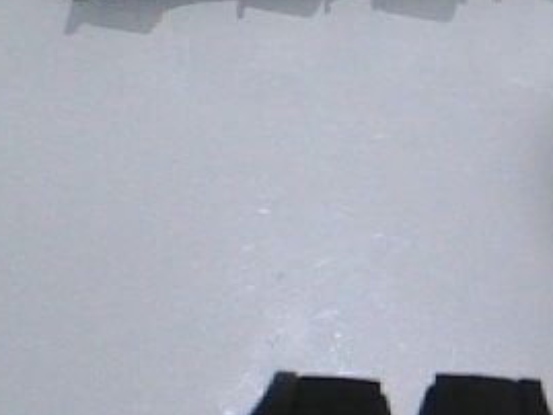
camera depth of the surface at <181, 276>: 57 cm.
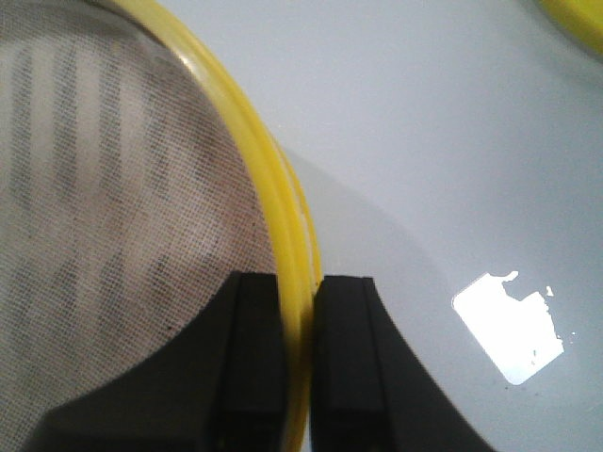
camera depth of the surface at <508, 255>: 24 cm.
